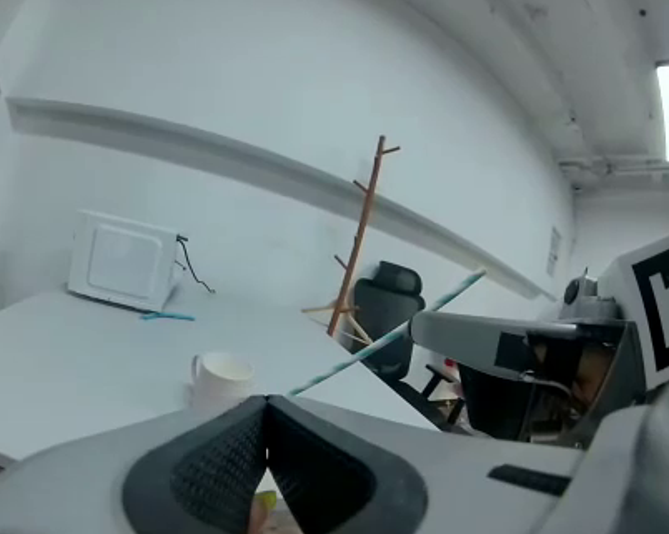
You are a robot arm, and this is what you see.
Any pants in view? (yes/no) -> No
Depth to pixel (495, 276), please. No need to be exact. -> I'd estimate 2.32 m.
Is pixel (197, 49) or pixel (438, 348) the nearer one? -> Pretty sure it's pixel (438, 348).
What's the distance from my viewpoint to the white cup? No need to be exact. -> Depth: 0.30 m.
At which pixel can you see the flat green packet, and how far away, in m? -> I can't spot any flat green packet.
